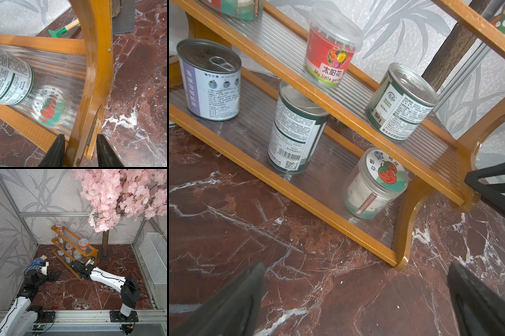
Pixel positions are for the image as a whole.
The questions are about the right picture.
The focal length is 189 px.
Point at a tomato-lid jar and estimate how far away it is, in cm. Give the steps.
Position in the image: (377, 186)
Endpoints: (356, 174), (392, 200)
Size in the image = √((392 - 356)² + (200 - 174)²) = 44 px
Real size ≈ 6.8 cm
Distance = focal length × real size / size in the image = 189 × 6.8 / 44 = 29.2 cm
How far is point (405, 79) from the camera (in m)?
0.23
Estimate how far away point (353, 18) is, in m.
0.49
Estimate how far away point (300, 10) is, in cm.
43.3
